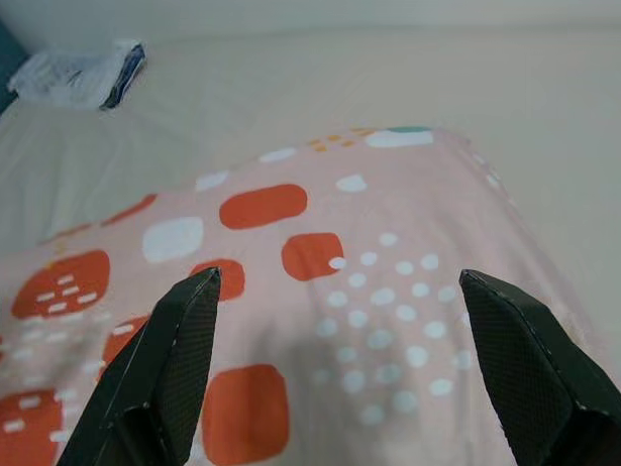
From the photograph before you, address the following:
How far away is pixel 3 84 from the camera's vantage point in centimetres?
88.6

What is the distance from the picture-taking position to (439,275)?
0.289 m

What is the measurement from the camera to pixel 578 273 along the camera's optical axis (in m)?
0.445

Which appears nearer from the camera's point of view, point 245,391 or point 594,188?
point 245,391

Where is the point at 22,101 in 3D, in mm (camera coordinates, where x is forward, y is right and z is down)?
(884, -628, -288)

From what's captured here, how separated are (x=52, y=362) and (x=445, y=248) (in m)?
0.300

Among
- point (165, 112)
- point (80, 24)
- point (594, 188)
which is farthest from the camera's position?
point (80, 24)

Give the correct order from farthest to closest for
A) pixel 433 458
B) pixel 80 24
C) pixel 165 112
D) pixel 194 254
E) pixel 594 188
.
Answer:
pixel 80 24, pixel 165 112, pixel 594 188, pixel 194 254, pixel 433 458

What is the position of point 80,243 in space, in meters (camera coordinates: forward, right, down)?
(0.376, -0.213, 0.010)

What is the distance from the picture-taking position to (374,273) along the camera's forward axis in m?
0.297

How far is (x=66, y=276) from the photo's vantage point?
0.346 metres

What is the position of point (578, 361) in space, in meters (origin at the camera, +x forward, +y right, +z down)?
(0.073, 0.048, 0.023)

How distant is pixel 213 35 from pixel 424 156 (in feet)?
2.157

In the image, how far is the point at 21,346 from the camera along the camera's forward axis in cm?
31.3

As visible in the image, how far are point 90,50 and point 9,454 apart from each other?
905 mm

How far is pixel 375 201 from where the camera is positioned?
33.6 cm

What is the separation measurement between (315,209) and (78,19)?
2.798ft

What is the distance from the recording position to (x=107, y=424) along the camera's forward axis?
63mm

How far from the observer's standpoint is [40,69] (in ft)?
2.968

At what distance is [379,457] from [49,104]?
37.15 inches

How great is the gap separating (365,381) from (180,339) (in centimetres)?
20.7

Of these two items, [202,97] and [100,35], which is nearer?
[202,97]
